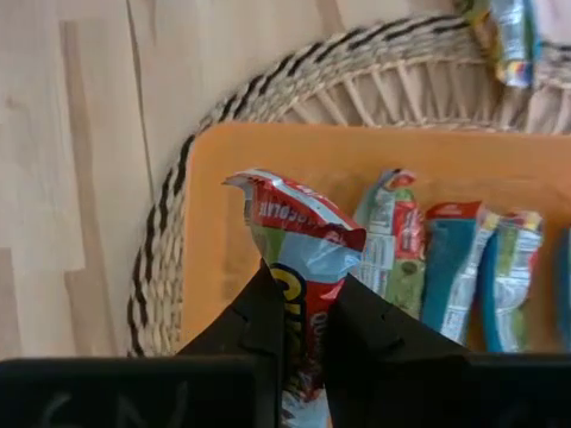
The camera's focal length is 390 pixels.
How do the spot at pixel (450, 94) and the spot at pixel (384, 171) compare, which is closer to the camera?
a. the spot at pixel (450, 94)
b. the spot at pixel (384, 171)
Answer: b.
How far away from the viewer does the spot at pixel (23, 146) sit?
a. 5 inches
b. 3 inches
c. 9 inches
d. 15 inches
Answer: c.
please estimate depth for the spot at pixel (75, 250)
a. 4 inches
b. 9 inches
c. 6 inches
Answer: b.
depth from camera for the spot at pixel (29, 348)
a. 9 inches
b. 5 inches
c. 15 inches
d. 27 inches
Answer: a.
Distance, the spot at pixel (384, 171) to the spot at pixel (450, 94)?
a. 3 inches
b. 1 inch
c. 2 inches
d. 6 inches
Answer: a.
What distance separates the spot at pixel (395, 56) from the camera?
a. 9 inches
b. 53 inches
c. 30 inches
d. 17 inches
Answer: a.
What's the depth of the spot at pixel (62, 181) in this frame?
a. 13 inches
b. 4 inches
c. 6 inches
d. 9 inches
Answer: d.
